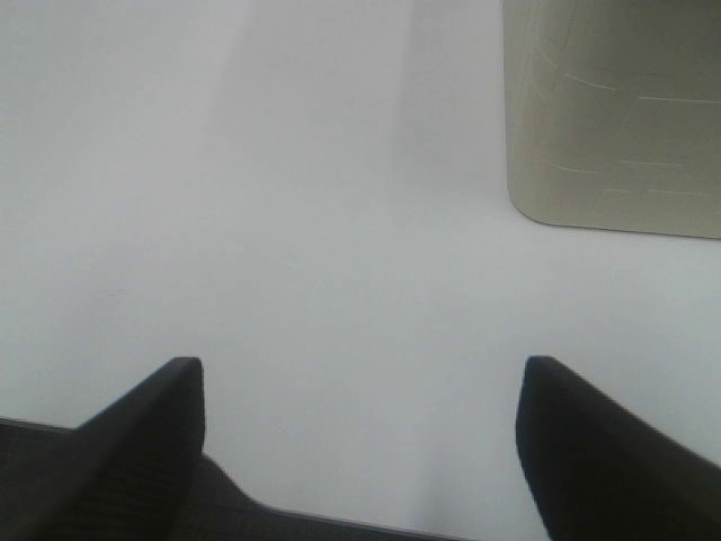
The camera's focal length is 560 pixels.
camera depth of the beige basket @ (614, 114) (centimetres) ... 30.2
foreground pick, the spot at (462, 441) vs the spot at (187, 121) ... spot at (462, 441)
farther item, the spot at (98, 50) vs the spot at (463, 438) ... spot at (98, 50)
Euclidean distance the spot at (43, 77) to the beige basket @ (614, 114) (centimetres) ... 45.2
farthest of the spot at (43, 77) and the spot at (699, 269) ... spot at (43, 77)
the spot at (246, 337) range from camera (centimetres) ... 35.1
